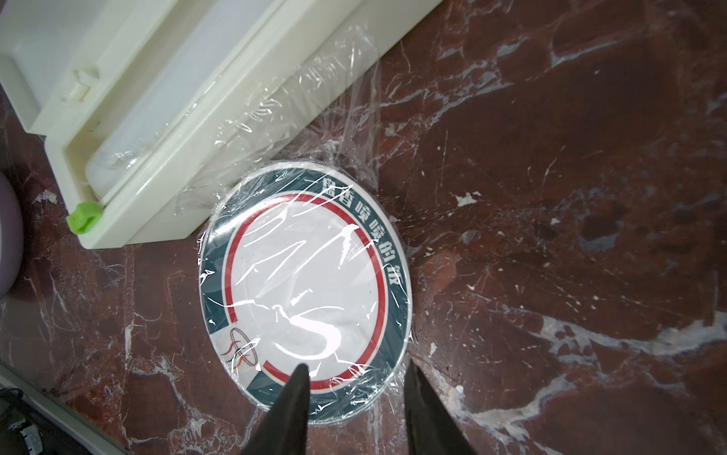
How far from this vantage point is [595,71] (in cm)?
14.9

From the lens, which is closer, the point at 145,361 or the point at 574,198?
the point at 574,198

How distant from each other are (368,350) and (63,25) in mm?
310

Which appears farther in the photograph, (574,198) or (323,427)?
(323,427)

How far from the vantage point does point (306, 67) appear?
6.25 inches

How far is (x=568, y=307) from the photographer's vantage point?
0.155 m

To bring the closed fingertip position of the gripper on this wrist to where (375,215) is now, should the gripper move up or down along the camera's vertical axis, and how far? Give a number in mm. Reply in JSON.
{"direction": "up", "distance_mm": 59}

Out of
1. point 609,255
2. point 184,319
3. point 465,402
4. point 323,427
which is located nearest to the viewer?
point 609,255

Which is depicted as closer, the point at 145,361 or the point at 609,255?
the point at 609,255

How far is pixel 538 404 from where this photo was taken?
0.161 metres

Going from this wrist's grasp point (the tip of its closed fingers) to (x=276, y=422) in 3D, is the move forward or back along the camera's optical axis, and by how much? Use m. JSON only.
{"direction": "back", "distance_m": 0.028}

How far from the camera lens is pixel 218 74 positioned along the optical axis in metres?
0.141

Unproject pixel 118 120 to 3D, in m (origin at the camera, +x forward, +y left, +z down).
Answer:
(0.184, 0.170, -0.073)

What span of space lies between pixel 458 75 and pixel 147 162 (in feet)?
0.678

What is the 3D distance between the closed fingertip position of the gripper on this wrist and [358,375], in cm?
10.3

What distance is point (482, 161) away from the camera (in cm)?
16.8

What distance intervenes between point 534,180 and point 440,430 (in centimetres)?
15.1

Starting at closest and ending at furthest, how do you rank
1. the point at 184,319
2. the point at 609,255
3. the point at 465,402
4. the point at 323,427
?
the point at 609,255 < the point at 465,402 < the point at 323,427 < the point at 184,319

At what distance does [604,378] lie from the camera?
150 millimetres

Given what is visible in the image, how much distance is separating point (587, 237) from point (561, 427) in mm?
110

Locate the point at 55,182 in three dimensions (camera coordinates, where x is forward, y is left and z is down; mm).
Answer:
(318, 374, -54)

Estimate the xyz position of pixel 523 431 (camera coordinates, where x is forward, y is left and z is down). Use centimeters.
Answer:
(16.4, -10.9, 12.1)

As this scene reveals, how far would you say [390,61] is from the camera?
0.609 feet

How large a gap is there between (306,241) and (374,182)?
69mm

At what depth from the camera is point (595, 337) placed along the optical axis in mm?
151

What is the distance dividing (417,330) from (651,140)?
6.72 inches

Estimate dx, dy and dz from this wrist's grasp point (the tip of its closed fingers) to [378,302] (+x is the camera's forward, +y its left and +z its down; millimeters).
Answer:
(87, -16, -2)
